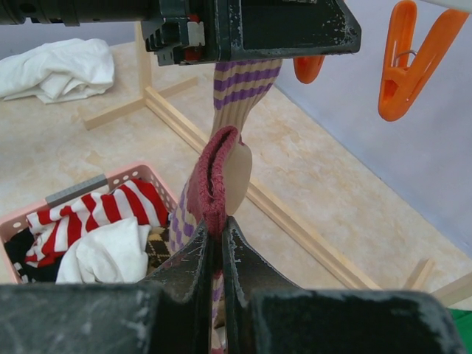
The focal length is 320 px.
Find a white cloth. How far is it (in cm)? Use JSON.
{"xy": [62, 71], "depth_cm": 60.8}
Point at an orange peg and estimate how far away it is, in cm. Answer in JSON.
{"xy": [403, 79], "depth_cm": 15.7}
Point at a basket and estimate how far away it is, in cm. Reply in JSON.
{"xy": [12, 223], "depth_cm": 38.8}
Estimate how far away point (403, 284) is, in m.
0.512
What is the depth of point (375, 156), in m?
0.670
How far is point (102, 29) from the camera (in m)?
0.790
